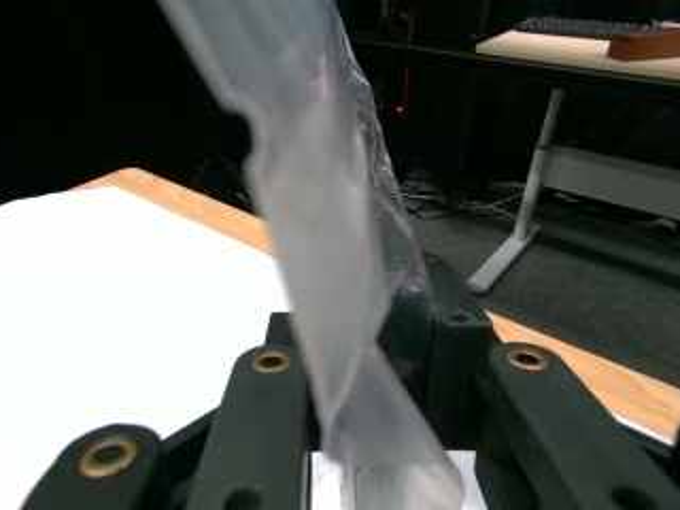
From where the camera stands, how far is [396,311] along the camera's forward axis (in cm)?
8.4

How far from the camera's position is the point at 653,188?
1419 millimetres

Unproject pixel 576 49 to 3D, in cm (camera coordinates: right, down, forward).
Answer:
(54.0, -46.8, 105.7)

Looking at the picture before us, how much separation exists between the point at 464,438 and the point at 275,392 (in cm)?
3.9

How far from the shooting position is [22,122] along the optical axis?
1195 millimetres

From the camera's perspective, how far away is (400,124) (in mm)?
2058

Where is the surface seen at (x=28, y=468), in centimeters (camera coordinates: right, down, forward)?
(-21.0, 14.4, 30.4)

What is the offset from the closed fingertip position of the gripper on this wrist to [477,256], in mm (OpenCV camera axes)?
(491, -2, 1579)

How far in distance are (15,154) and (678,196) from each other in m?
1.89

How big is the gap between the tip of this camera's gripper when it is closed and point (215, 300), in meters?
0.36

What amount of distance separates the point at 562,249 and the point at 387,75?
1004mm

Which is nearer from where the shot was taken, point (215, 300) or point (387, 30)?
point (215, 300)

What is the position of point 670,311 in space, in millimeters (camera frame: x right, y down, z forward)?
(1023, 175, 1442)

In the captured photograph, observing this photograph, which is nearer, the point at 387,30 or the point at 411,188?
the point at 387,30

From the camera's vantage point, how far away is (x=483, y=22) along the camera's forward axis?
4.462 ft

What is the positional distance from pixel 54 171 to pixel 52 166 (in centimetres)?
1.3

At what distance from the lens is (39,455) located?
312 mm

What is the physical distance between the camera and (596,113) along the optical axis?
5.544ft

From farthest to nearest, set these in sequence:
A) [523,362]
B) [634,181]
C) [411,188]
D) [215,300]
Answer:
[411,188]
[634,181]
[215,300]
[523,362]

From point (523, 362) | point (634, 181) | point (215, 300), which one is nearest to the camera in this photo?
point (523, 362)

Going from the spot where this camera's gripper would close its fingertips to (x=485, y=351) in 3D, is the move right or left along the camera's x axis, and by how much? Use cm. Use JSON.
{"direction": "right", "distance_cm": 1.9}

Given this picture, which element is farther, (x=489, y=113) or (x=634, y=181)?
(x=489, y=113)

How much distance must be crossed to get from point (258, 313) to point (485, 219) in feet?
5.33

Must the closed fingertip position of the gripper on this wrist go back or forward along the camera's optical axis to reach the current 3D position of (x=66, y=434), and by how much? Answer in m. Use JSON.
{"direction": "forward", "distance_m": 0.213}

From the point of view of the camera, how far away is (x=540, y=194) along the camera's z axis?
6.493ft

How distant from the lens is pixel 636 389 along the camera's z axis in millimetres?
382

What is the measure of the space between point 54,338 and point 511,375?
438mm
